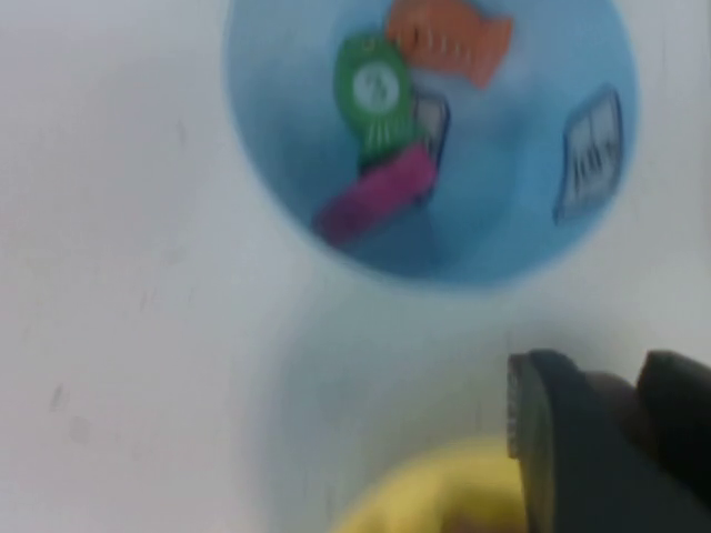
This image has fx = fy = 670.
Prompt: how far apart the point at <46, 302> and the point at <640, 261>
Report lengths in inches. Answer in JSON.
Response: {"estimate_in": 8.3}

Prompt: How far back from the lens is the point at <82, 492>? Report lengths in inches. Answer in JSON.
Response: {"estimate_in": 8.2}

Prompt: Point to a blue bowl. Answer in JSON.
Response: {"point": [499, 211]}

